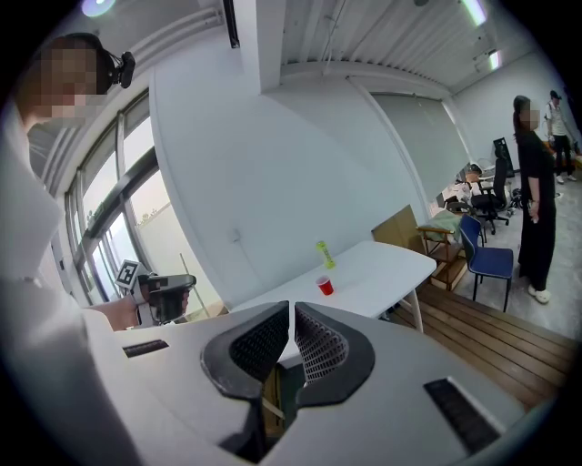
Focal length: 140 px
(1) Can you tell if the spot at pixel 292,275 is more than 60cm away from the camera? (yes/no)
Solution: yes
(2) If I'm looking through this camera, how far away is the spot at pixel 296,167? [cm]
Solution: 104.7cm
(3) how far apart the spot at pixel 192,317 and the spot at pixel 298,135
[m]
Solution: 2.234m
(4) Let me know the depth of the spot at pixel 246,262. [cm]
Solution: 102.9cm
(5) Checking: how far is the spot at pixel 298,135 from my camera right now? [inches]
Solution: 40.8in
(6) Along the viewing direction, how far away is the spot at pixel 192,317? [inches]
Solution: 50.2in
